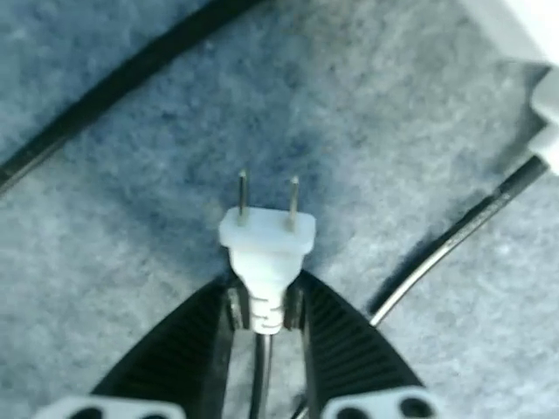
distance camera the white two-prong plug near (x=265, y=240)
About 4.0 inches
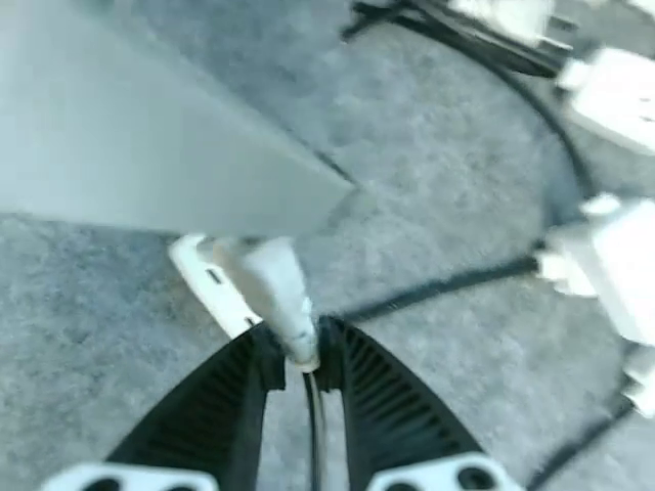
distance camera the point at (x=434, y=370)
About 7.7 inches
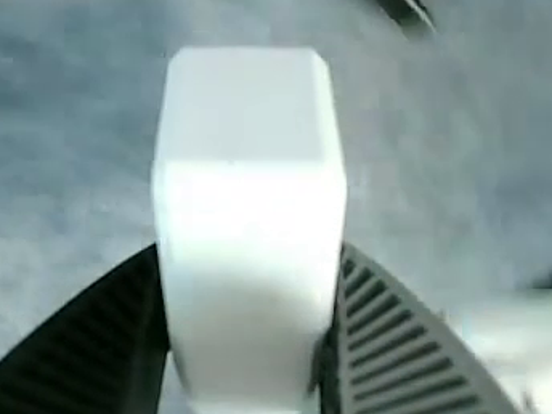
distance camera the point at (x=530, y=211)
About 8.6 inches
